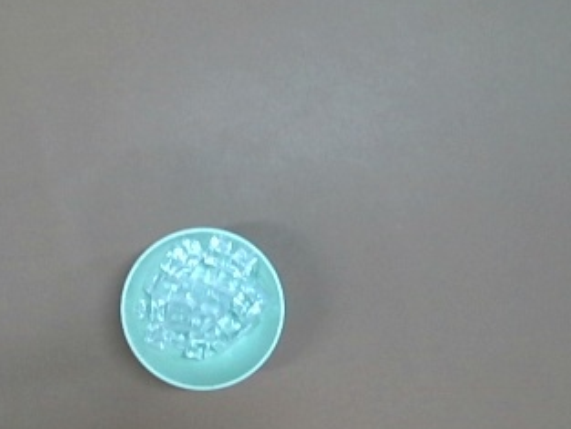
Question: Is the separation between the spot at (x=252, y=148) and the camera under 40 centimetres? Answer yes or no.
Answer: no

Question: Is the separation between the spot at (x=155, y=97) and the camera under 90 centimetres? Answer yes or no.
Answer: yes

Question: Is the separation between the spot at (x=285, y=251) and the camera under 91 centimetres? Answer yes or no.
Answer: yes

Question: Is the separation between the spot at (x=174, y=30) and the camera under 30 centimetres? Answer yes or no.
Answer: no

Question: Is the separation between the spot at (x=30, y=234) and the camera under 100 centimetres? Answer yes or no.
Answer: yes

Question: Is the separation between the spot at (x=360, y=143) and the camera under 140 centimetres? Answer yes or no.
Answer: yes

